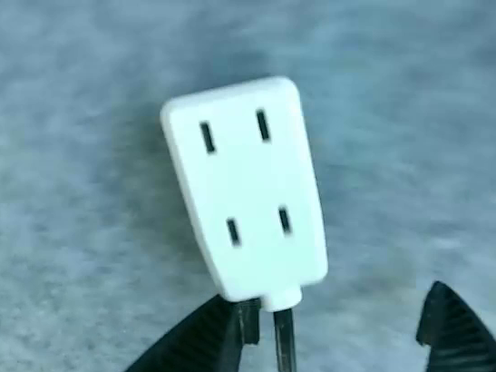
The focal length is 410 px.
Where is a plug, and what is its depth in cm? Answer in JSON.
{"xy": [236, 138], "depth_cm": 9.4}
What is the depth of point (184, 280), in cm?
12.5
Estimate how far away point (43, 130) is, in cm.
10.6
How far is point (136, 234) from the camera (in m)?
0.118
